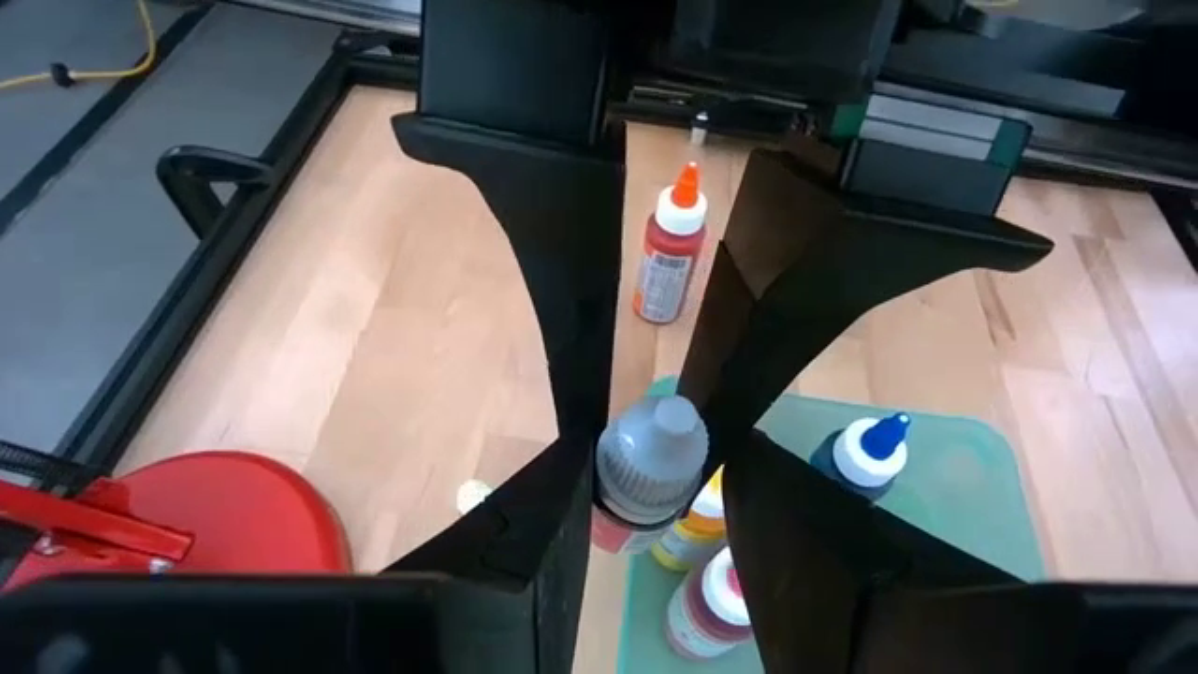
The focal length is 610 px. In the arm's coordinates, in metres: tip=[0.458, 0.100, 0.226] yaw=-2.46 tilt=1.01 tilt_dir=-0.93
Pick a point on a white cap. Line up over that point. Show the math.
White cap: at (721, 583)
Spot straight below the gripper: (596, 672)
Error right in the image: about 0.041 m
Error up in the image: about 0.014 m
Image right, in the arm's axes = (cos(yaw), sin(yaw)) = (cos(-2.46), sin(-2.46)) = (-0.777, -0.630)
Image up, in the arm's axes = (-sin(yaw), cos(yaw)) = (0.630, -0.777)
Move = error right * image right + error up * image up = 0.041 * (-0.777, -0.630) + 0.014 * (0.630, -0.777) = (-0.023, -0.037) m
Target = tip + move = (0.458, 0.100) + (-0.023, -0.037) = (0.435, 0.063) m
Distance to move = sqrt((-0.023)^2 + (-0.037)^2) = 0.044 m
Lined up already (within 0.02 m)? 0.044 >= 0.02, so no
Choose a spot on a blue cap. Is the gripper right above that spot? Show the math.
Blue cap: at (884, 433)
Spot straight below the gripper: (596, 672)
Error right in the image: about 0.114 m
Error up in the image: about 0.072 m
Image right, in the arm's axes = (cos(yaw), sin(yaw)) = (cos(-2.46), sin(-2.46)) = (-0.777, -0.630)
Image up, in the arm's axes = (-sin(yaw), cos(yaw)) = (0.630, -0.777)
Move = error right * image right + error up * image up = 0.114 * (-0.777, -0.630) + 0.072 * (0.630, -0.777) = (-0.043, -0.128) m
Target = tip + move = (0.458, 0.100) + (-0.043, -0.128) = (0.415, -0.028) m
Distance to move = sqrt((-0.043)^2 + (-0.128)^2) = 0.135 m
Lined up (within 0.02 m)? 0.135 >= 0.02, so no
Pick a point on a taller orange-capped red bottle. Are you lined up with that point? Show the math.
Taller orange-capped red bottle: at (676, 231)
Spot straight below the gripper: (596, 672)
Error right in the image: about 0.039 m
Error up in the image: about 0.209 m
Image right, in the arm's axes = (cos(yaw), sin(yaw)) = (cos(-2.46), sin(-2.46)) = (-0.777, -0.630)
Image up, in the arm's axes = (-sin(yaw), cos(yaw)) = (0.630, -0.777)
Move = error right * image right + error up * image up = 0.039 * (-0.777, -0.630) + 0.209 * (0.630, -0.777) = (0.101, -0.187) m
Target = tip + move = (0.458, 0.100) + (0.101, -0.187) = (0.559, -0.087) m
Distance to move = sqrt(0.101^2 + (-0.187)^2) = 0.213 m
Lined up (within 0.02 m)? 0.213 >= 0.02, so no
